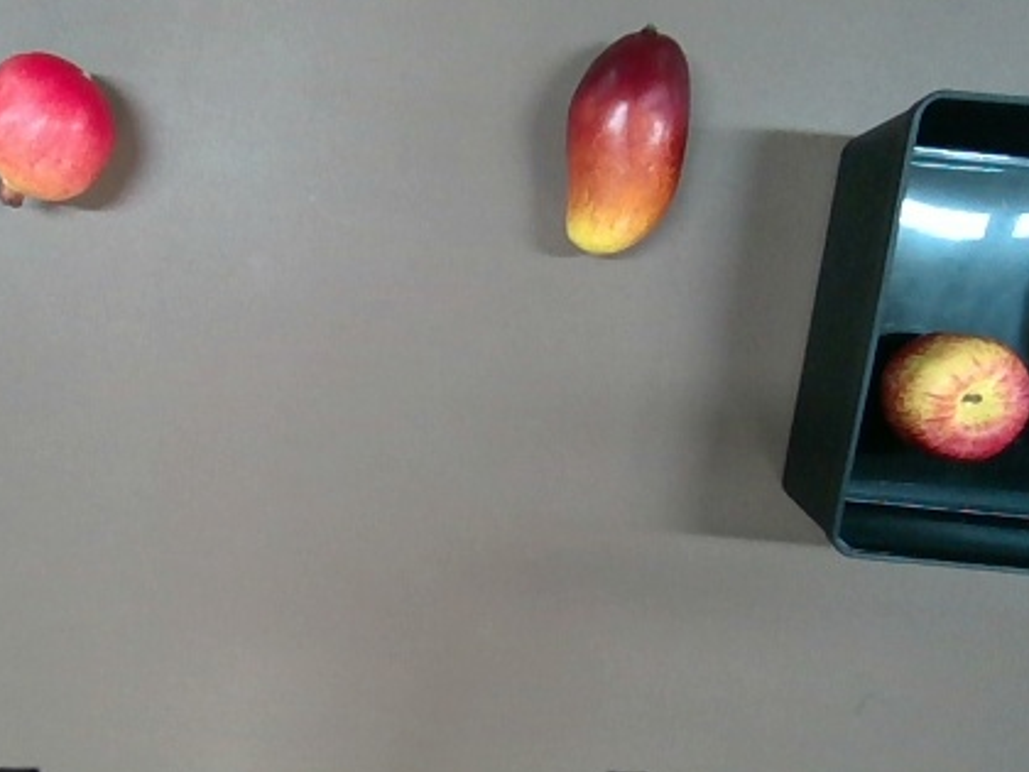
**Estimate the actual length of the oblong red-yellow mango-like fruit at pixel (630,140). Measure in m.**
0.115

**How far do you reckon the apple at pixel (959,393) is from the box at pixel (836,359) in m?**
0.068

**Looking at the picture, what's the actual width of the oblong red-yellow mango-like fruit at pixel (630,140) in m?**
0.066

**How far do you reckon the plain red round fruit at pixel (47,126) is from the oblong red-yellow mango-like fruit at pixel (630,140) in m?**
0.319

**Compute the depth of the plain red round fruit at pixel (47,126) in camera coordinates. Measure in m.**
0.519

